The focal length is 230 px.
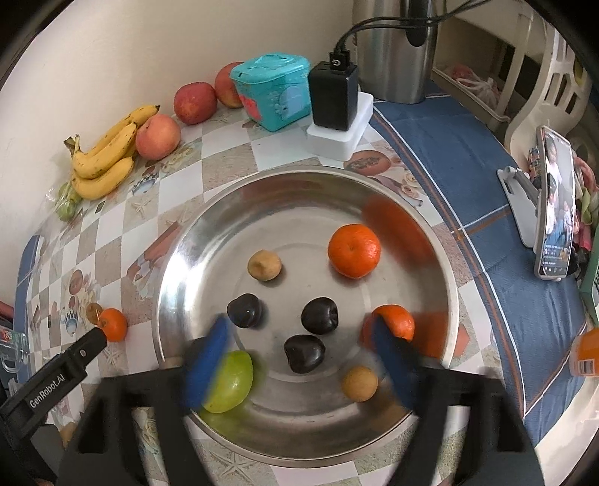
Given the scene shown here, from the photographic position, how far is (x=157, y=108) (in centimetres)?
26.7

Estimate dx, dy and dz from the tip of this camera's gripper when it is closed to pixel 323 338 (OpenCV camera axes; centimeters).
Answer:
(1.8, 2.6, 3.8)

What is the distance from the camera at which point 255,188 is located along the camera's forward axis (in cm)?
19.3

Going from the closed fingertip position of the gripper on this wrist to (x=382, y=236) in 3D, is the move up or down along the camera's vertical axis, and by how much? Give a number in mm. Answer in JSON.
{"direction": "up", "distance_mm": 54}

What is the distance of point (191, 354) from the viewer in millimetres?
77

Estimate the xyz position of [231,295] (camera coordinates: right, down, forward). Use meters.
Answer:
(-0.057, 0.032, 0.189)

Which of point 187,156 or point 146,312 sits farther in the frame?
point 187,156

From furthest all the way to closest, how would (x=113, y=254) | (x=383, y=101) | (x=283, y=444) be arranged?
(x=383, y=101)
(x=113, y=254)
(x=283, y=444)

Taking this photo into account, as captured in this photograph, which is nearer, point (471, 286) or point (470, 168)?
point (471, 286)

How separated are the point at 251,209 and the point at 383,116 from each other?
22.1cm

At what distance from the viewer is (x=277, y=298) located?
184 mm

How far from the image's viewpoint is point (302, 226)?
202mm

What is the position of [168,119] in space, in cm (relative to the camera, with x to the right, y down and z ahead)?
(-18.5, -19.8, 24.6)

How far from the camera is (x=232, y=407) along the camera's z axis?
0.133 meters

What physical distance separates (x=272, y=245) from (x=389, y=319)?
11.6 cm

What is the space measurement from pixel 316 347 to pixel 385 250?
3.78 inches

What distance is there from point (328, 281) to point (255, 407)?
0.390 feet

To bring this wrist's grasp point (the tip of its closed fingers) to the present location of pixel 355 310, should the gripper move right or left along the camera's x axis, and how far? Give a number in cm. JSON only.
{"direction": "right", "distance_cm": 4.3}

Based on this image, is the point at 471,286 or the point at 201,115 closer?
the point at 471,286

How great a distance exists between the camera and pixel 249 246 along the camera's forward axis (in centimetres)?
20.2

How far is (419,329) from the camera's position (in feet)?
0.492

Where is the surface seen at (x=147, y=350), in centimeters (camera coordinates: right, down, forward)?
(-15.1, 9.4, 18.0)

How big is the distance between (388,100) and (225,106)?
0.264m

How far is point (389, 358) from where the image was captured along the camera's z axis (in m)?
0.079

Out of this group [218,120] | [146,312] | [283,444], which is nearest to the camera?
[283,444]

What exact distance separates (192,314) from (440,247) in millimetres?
208

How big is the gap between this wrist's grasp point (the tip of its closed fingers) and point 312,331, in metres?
0.033
